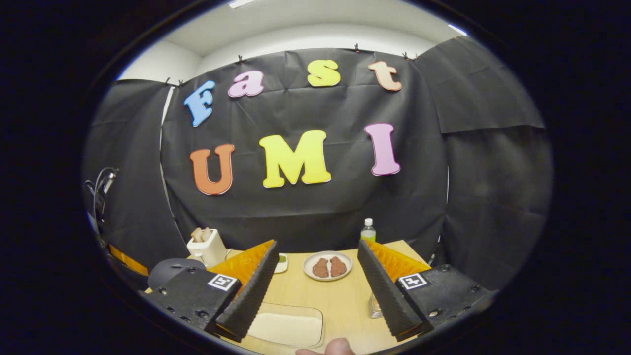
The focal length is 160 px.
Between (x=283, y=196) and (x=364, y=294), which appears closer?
(x=364, y=294)

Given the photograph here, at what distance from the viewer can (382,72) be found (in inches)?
28.68

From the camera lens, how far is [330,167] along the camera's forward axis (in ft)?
2.589

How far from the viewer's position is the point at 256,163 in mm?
769

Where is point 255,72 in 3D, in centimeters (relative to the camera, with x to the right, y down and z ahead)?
(-37.9, -76.6, 69.7)

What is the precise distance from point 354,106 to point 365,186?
1.625 ft

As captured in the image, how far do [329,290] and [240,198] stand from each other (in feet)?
2.157

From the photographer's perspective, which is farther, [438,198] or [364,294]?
[438,198]

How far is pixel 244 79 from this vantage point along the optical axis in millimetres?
704

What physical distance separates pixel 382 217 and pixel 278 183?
60.2cm

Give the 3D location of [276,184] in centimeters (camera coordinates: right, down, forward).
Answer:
(-20.0, 1.9, 78.6)

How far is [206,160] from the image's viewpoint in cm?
72.6

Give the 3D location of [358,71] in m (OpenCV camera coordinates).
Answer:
(0.267, -0.776, 0.733)

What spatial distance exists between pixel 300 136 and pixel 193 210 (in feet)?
2.622

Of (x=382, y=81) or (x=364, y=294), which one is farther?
(x=382, y=81)

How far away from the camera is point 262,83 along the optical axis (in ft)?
2.362

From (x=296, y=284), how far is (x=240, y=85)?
118.2cm

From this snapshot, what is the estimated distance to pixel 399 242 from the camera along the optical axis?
25.51 inches

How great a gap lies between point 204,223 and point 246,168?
1.566 feet

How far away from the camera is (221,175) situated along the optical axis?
2.460ft

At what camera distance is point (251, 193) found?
776 millimetres
